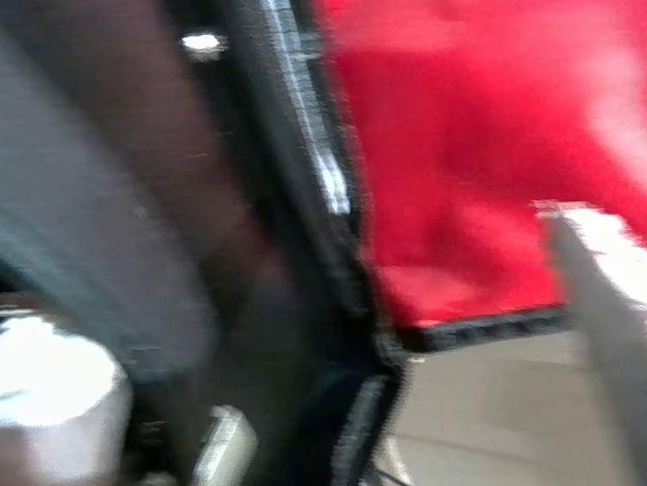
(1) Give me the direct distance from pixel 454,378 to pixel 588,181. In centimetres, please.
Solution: ~26.3 cm
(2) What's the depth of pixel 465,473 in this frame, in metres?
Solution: ~0.523 m
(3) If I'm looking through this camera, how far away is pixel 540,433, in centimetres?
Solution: ~42.1 cm
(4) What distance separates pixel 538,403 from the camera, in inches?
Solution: ~15.5 in
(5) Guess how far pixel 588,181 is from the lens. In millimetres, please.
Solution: ~185 mm
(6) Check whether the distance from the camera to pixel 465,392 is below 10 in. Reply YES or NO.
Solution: NO
